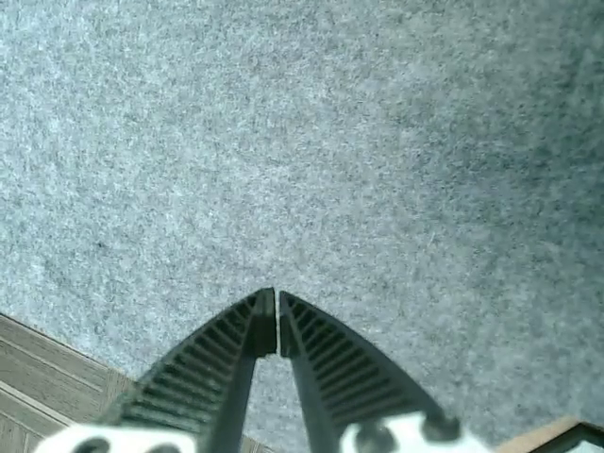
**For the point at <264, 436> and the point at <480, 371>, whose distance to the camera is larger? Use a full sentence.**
Of the point at <264, 436> and the point at <480, 371>, the one sitting further away is the point at <264, 436>.

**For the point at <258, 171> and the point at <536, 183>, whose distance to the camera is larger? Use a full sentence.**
Of the point at <258, 171> and the point at <536, 183>, the one sitting further away is the point at <258, 171>.

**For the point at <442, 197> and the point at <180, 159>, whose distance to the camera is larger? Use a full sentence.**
Of the point at <442, 197> and the point at <180, 159>, the one sitting further away is the point at <180, 159>.

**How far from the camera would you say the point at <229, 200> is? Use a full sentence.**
The z-distance from the camera to the point at <229, 200> is 24.0 centimeters.

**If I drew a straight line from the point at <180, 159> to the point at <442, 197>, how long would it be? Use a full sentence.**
distance from the point at <180, 159> to the point at <442, 197> is roughly 14.5 centimeters

